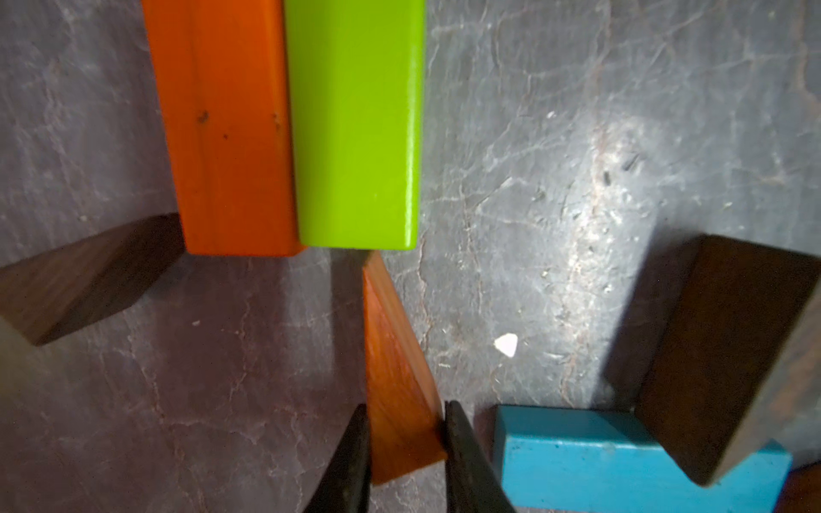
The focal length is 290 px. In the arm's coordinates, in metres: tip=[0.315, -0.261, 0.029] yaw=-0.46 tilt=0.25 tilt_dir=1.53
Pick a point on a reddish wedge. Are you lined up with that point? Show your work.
Reddish wedge: at (396, 377)
Where the gripper would land: (407, 417)
Offset right in the picture ≈ -0.002 m
Offset up in the picture ≈ 0.024 m
Picture right, in the arm's axes = (cos(yaw), sin(yaw)) = (cos(-0.46), sin(-0.46)) = (0.896, -0.444)
Picture up, in the arm's axes = (-sin(yaw), cos(yaw)) = (0.444, 0.896)
Move = offset right × picture right + offset up × picture up = -0.002 × (0.896, -0.444) + 0.024 × (0.444, 0.896) = (0.009, 0.022) m
New position = tip + move = (0.315, -0.261) + (0.009, 0.022) = (0.324, -0.239) m
Distance to move = √(0.009² + 0.022²) = 0.024 m
Lined up (within 0.02 m)? 0.024 ≥ 0.02, so no
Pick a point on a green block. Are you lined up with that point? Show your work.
Green block: at (359, 128)
Where the gripper would land: (407, 417)
Offset right in the picture ≈ -0.009 m
Offset up in the picture ≈ 0.083 m
Picture right, in the arm's axes = (cos(yaw), sin(yaw)) = (cos(-0.46), sin(-0.46)) = (0.896, -0.444)
Picture up, in the arm's axes = (-sin(yaw), cos(yaw)) = (0.444, 0.896)
Move = offset right × picture right + offset up × picture up = -0.009 × (0.896, -0.444) + 0.083 × (0.444, 0.896) = (0.029, 0.078) m
New position = tip + move = (0.315, -0.261) + (0.029, 0.078) = (0.344, -0.183) m
Distance to move = √(0.029² + 0.078²) = 0.083 m
Lined up (within 0.02 m)? 0.083 ≥ 0.02, so no
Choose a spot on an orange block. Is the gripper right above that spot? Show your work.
Orange block: at (227, 133)
Where the gripper would land: (407, 417)
Offset right in the picture ≈ -0.040 m
Offset up in the picture ≈ 0.082 m
Picture right, in the arm's axes = (cos(yaw), sin(yaw)) = (cos(-0.46), sin(-0.46)) = (0.896, -0.444)
Picture up, in the arm's axes = (-sin(yaw), cos(yaw)) = (0.444, 0.896)
Move = offset right × picture right + offset up × picture up = -0.040 × (0.896, -0.444) + 0.082 × (0.444, 0.896) = (0.001, 0.091) m
New position = tip + move = (0.315, -0.261) + (0.001, 0.091) = (0.316, -0.170) m
Distance to move = √(0.001² + 0.091²) = 0.091 m
Lined up (within 0.02 m)? 0.091 ≥ 0.02, so no
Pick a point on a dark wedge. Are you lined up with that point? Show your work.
Dark wedge: at (89, 275)
Where the gripper would land: (407, 417)
Offset right in the picture ≈ -0.087 m
Offset up in the picture ≈ 0.048 m
Picture right, in the arm's axes = (cos(yaw), sin(yaw)) = (cos(-0.46), sin(-0.46)) = (0.896, -0.444)
Picture up, in the arm's axes = (-sin(yaw), cos(yaw)) = (0.444, 0.896)
Move = offset right × picture right + offset up × picture up = -0.087 × (0.896, -0.444) + 0.048 × (0.444, 0.896) = (-0.057, 0.082) m
New position = tip + move = (0.315, -0.261) + (-0.057, 0.082) = (0.258, -0.179) m
Distance to move = √((-0.057)² + 0.082²) = 0.100 m
Lined up (within 0.02 m)? 0.100 ≥ 0.02, so no
